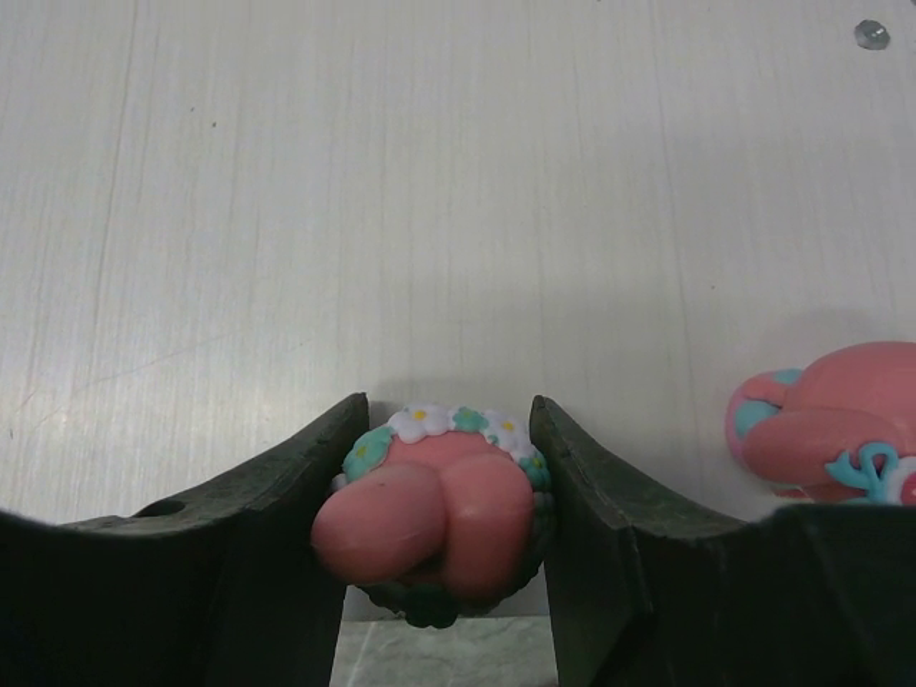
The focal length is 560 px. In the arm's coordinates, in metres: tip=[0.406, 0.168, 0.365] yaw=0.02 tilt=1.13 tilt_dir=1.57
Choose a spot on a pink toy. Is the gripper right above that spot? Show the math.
Pink toy: at (825, 430)
Spot straight below the gripper: (449, 413)
Gap right in the image ~ 0.075 m
Gap up in the image ~ -0.008 m
Image right, in the arm's axes = (cos(yaw), sin(yaw)) = (cos(0.02), sin(0.02)) = (1.000, 0.020)
Image up, in the arm's axes = (-sin(yaw), cos(yaw)) = (-0.020, 1.000)
Move = gap right * image right + gap up * image up = 0.075 * (1.000, 0.020) + (-0.008) * (-0.020, 1.000) = (0.075, -0.007) m
Goal = tip + move = (0.406, 0.168) + (0.075, -0.007) = (0.481, 0.161) m
Length of the move = sqrt(0.075**2 + (-0.007)**2) = 0.075 m
Lined up (within 0.02 m)? 0.075 >= 0.02, so no
